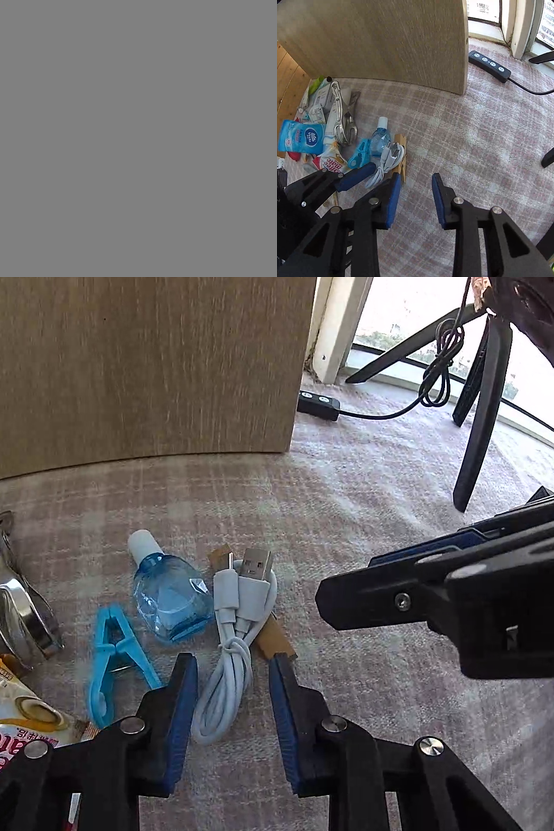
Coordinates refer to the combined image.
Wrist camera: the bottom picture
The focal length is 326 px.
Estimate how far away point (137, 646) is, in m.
0.120
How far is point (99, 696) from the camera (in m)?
0.107
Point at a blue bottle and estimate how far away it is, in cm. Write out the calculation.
Location: (171, 597)
Opposite edges: (134, 597), (196, 569)
Apparent span = sqrt((196 - 134)**2 + (597 - 569)**2) = 68 px
Actual span ~ 2.9 cm
Depth = focal length * actual span / apparent span = 326 * 2.9 / 68 = 13.9 cm
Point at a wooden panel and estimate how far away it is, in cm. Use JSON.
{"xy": [71, 340], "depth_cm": 11.7}
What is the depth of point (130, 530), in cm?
16.0
